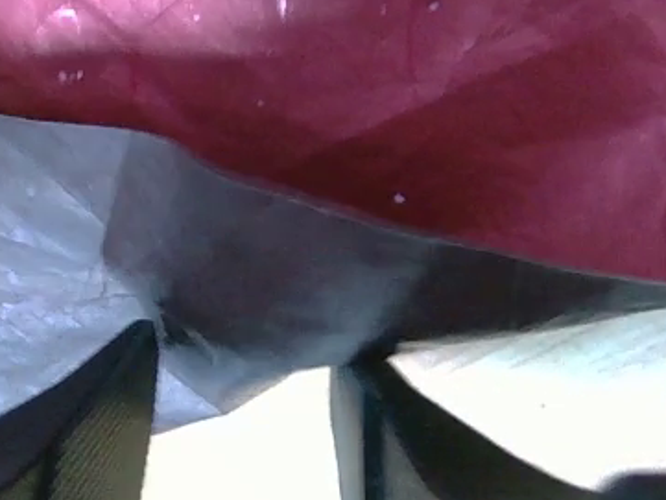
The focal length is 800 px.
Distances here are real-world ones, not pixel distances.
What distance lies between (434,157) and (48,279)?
3.18 inches

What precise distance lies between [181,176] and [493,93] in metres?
0.051

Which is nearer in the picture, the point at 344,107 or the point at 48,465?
the point at 48,465

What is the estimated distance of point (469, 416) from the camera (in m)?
0.151

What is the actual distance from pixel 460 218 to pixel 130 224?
56 millimetres

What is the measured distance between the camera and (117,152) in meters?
0.129

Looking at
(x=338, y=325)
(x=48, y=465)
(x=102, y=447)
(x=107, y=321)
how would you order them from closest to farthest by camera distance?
(x=48, y=465)
(x=102, y=447)
(x=338, y=325)
(x=107, y=321)

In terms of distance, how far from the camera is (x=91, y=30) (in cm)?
11.7

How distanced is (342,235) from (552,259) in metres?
0.030

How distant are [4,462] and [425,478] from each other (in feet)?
0.143

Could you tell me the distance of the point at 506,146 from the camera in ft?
0.350

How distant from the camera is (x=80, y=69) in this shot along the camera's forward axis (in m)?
0.122

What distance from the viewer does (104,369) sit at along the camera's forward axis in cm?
11.7

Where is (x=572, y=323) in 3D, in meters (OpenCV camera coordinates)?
(0.036, 0.011, 0.124)

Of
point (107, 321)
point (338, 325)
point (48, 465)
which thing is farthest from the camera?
point (107, 321)

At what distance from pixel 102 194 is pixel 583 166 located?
0.078 metres

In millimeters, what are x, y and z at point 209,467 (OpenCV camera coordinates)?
(-32, 56, 202)

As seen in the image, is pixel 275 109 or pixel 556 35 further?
pixel 275 109

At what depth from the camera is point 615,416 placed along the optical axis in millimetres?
137

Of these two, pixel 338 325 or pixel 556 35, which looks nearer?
pixel 556 35

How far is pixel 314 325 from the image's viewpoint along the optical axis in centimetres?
13.2

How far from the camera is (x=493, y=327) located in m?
0.126

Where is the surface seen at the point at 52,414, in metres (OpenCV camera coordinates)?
(-0.035, 0.021, 0.097)
